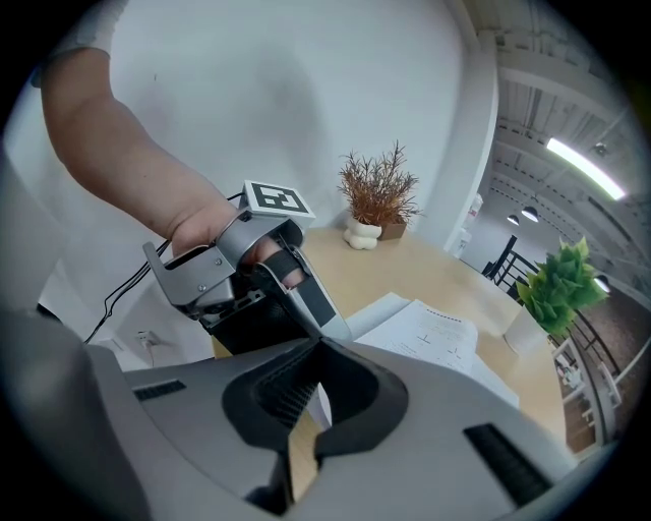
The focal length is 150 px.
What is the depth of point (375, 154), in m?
0.528
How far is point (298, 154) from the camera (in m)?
0.382
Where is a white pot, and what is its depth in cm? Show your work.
Pixel: (360, 236)
Endpoints: (357, 248), (365, 224)
Size in pixels = √((365 − 357)² + (248 − 224)²) = 25 px
Physical size ≈ 7.4 cm
Depth = focal length × physical size / size in pixels = 150 × 7.4 / 25 = 44.4 cm
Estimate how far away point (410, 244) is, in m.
0.640
